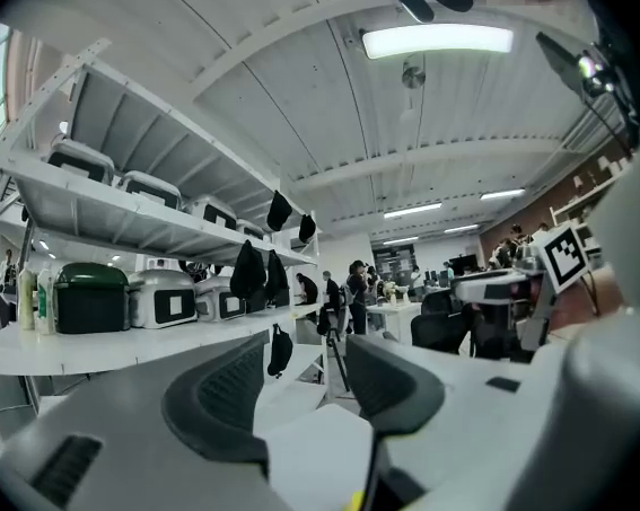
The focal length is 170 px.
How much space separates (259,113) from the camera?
1.374 m

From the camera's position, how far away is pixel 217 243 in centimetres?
78.5

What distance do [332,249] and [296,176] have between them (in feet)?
10.436

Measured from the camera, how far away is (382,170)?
2317 mm

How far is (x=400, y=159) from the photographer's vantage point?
2.159 metres

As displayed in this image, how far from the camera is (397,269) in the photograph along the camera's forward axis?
17.148 feet

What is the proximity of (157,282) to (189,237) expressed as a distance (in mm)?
255

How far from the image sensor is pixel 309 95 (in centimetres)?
127.1

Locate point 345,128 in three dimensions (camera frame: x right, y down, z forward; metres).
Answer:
(0.330, -1.509, 1.731)

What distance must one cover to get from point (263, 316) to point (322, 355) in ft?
3.218

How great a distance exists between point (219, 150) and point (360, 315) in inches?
112.43

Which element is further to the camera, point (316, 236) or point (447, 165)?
point (447, 165)

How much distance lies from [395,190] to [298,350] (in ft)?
10.753

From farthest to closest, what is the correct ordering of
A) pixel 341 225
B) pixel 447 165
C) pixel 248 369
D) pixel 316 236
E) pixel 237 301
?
pixel 341 225, pixel 447 165, pixel 316 236, pixel 237 301, pixel 248 369

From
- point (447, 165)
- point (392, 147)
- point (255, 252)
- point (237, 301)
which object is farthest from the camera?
point (447, 165)

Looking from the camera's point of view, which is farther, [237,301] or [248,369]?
[237,301]

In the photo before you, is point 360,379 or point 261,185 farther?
point 261,185

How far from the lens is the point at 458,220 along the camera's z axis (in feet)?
15.776

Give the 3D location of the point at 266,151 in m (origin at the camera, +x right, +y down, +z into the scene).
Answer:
(-0.678, -1.366, 1.950)

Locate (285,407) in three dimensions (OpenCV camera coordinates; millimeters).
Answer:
(-261, 1243, 1095)

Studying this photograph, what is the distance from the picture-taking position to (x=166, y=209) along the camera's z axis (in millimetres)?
414

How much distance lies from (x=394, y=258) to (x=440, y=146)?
377.0 centimetres

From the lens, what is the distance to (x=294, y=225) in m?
1.751
